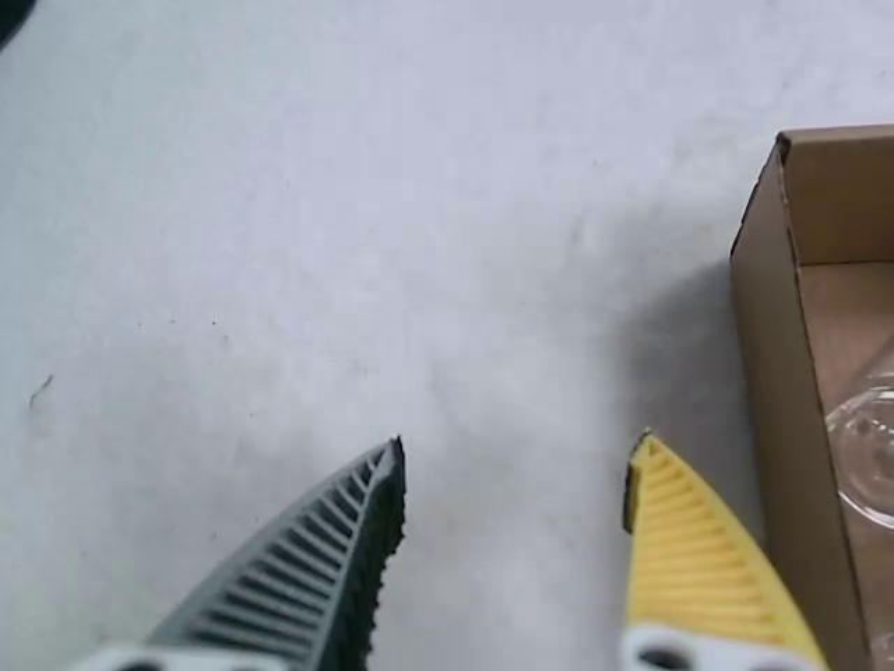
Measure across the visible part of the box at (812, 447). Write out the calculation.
Actual size ≈ 11.2 cm
Opposite edges: (812, 130), (812, 626)
Apparent size = 626 − 130 = 496 px
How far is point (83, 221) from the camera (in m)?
0.249
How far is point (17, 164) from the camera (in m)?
0.272
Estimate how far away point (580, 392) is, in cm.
18.8
